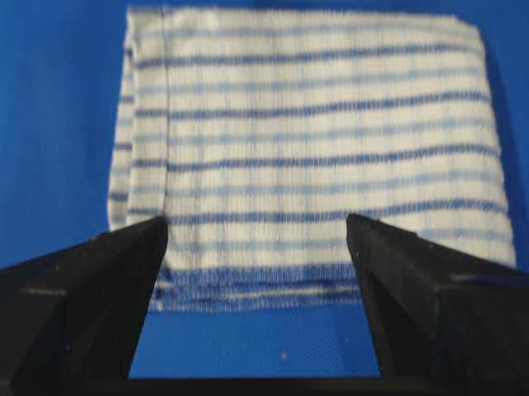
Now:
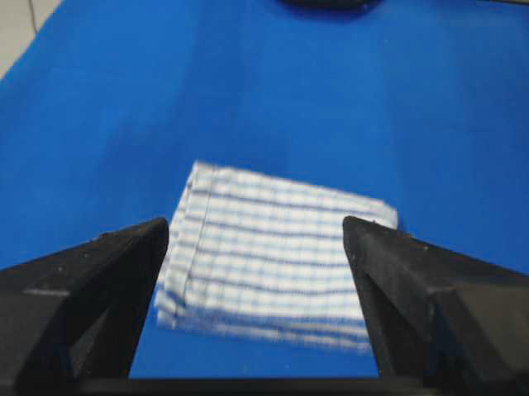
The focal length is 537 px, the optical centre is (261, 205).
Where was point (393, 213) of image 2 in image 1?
[474, 34]
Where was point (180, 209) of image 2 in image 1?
[125, 98]
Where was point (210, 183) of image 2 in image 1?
[162, 43]
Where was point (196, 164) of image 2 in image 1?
[130, 13]
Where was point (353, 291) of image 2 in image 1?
[437, 200]
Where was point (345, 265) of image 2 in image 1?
[415, 152]
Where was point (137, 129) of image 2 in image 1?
out of view
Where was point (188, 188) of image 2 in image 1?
[128, 58]
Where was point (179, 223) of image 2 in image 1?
[129, 126]
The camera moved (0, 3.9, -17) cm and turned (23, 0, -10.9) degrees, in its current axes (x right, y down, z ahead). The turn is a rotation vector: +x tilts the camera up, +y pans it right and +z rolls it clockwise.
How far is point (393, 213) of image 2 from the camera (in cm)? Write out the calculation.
Same point in image 1: (474, 34)
Lens distortion: small
Corrected for the turn = (474, 34) rotated by (-23, 0, 10.9) degrees = (475, 296)
Parallax in y = 296 - 213 = 83 px
Pixels from centre = 296 - 205 = 91 px
Depth = (focal length * move down - pixels from centre * move ahead) / parallax = (537 * 3.9 - 91 * (-17)) / 83 = (2094.3 - (-1547)) / 83 = 3641.3 / 83 = 43.9 cm
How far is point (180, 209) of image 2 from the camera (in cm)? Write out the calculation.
Same point in image 1: (125, 98)
Lens distortion: small
Corrected for the turn = (125, 98) rotated by (-23, 0, 10.9) degrees = (128, 291)
Parallax in y = 291 - 209 = 82 px
Pixels from centre = 291 - 205 = 86 px
Depth = (focal length * move down - pixels from centre * move ahead) / parallax = (537 * 3.9 - 86 * (-17)) / 82 = (2094.3 - (-1462)) / 82 = 3556.3 / 82 = 43.4 cm
